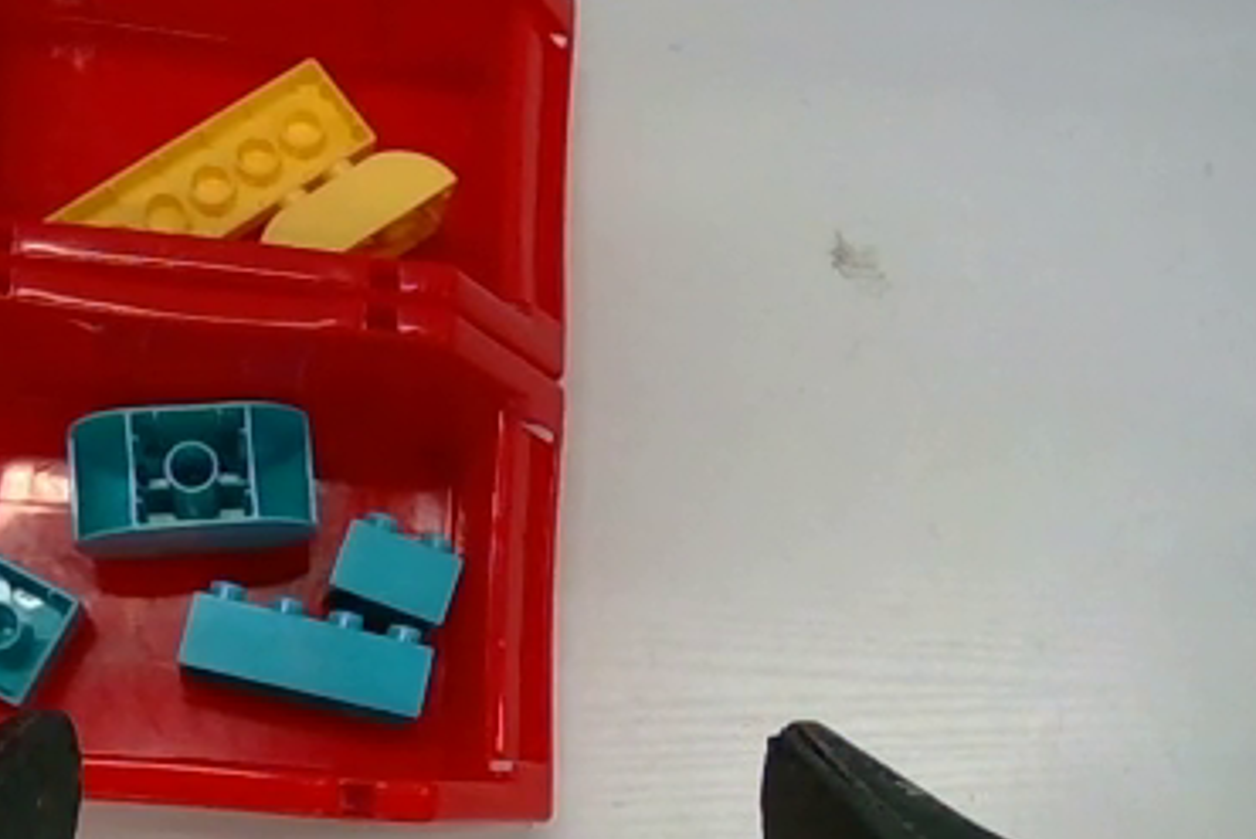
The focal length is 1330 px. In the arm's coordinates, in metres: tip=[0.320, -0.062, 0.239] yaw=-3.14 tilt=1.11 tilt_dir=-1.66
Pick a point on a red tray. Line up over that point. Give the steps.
Red tray: at (551, 236)
Where the gripper would land: (311, 818)
Gap right in the picture ≈ 0.062 m
Gap up in the picture ≈ 0.162 m
Picture right, in the arm's axes = (cos(yaw), sin(yaw)) = (cos(-3.14), sin(-3.14)) = (-1.000, -0.002)
Picture up, in the arm's axes = (-sin(yaw), cos(yaw)) = (0.002, -1.000)
Move = gap right × picture right + gap up × picture up = 0.062 × (-1.000, -0.002) + 0.162 × (0.002, -1.000) = (-0.062, -0.162) m
New position = tip + move = (0.320, -0.062) + (-0.062, -0.162) = (0.258, -0.224) m
Distance to move = √((-0.062)² + (-0.162)²) = 0.173 m
Lined up to begin with (within 0.02 m)? 0.173 ≥ 0.02, so no
